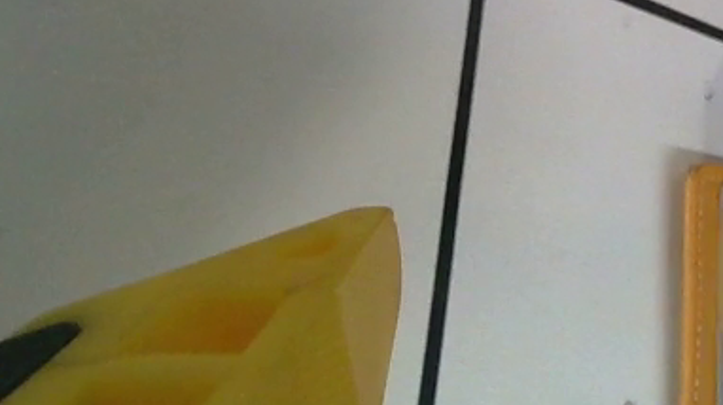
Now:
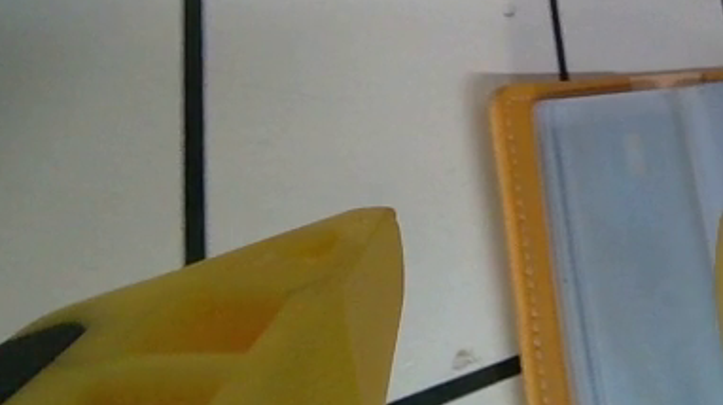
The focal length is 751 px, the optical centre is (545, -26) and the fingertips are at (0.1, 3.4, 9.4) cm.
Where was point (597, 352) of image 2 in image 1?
out of view
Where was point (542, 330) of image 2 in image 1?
[701, 400]
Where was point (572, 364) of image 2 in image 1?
out of view
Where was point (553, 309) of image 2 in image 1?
[714, 385]
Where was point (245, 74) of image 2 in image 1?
[498, 112]
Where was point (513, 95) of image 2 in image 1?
[707, 174]
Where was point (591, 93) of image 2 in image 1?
out of view
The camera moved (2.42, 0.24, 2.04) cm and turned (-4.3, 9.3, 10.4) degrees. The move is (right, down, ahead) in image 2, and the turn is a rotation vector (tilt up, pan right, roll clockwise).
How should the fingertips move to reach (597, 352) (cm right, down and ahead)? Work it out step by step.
Same point in image 1: out of view, so can't triangulate
Depth by eye: about 16.9 cm
Right of the camera = (x - centre x) * depth / focal length = (597 - 545) * 16.9 / 751 = 1.2 cm
Down from the camera = (y - centre y) * depth / focal length = (352 - (-26)) * 16.9 / 751 = 8.5 cm
From the fingertips = (right, down, depth) - fingertips = (1.2, 8.5, 16.9) - (0.1, 3.4, 9.4) = (1.1, 5.1, 7.5) cm
If I closed now, would that point be between the fingertips? no
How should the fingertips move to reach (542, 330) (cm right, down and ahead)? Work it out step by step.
Same point in image 1: (701, 400)
Lens distortion: small
Corrected for the turn = (701, 400) rotated by (4.3, -9.3, -10.4) degrees = (638, 297)
Disparity in x = 638 - 542 = 96 px
Pixels from centre = 638 - 545 = 93 px
Depth = (focal length * move right - pixels from centre * move ahead) / disparity = (751 * 2.42 - 93 * 2.04) / 96 = (1817.42 - 189.72) / 96 = 1627.7 / 96 = 17.0 cm
Right of the camera = (x - centre x) * depth / focal length = (542 - 545) * 17.0 / 751 = -0.1 cm
Down from the camera = (y - centre y) * depth / focal length = (330 - (-26)) * 17.0 / 751 = 8.1 cm
From the fingertips = (right, down, depth) - fingertips = (-0.1, 8.1, 17.0) - (0.1, 3.4, 9.4) = (-0.2, 4.7, 7.6) cm
If I closed now, would that point be between the fingertips? no
